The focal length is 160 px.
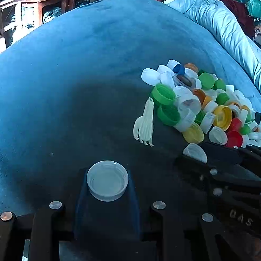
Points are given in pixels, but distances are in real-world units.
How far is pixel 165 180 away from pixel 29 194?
0.387ft

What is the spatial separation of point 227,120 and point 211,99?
0.042m

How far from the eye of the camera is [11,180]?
3.80 inches

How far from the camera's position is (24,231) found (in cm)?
5.7

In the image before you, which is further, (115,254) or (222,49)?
(222,49)

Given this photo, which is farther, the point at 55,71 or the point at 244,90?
the point at 244,90

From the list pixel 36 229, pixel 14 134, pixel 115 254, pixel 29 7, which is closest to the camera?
pixel 36 229

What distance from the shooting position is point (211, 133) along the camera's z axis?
208mm

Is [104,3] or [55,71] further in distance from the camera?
[104,3]

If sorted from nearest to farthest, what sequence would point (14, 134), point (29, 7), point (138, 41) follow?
1. point (14, 134)
2. point (138, 41)
3. point (29, 7)

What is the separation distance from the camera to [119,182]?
10.9cm

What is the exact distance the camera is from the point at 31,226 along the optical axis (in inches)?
2.40

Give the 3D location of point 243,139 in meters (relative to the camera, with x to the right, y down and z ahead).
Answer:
(0.186, 0.013, 0.222)

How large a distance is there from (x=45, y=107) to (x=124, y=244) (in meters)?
0.142

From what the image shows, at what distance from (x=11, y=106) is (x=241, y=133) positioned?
0.328 meters

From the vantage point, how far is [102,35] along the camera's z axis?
28.0 centimetres

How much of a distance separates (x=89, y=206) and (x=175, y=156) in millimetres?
102

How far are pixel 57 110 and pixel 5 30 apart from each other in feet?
3.253

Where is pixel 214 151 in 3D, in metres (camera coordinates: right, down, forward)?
(0.104, 0.024, 0.182)

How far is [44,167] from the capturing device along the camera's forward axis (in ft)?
0.372

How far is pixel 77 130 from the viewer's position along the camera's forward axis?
143 mm

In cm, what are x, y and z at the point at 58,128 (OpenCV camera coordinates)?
(-6.4, -0.2, 13.7)

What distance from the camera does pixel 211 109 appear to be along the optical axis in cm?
21.8
